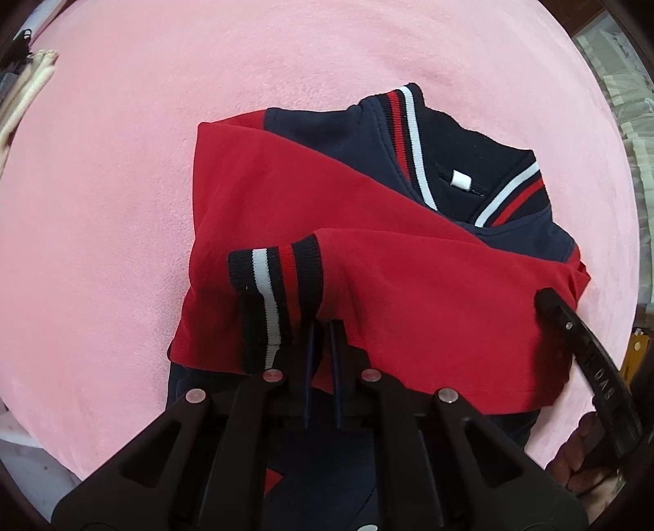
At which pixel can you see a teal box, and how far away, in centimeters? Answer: not in view
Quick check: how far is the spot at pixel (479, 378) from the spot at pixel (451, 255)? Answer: 8.8 cm
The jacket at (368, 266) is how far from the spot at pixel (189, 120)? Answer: 18.1 cm
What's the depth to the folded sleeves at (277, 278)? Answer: 12.2 cm
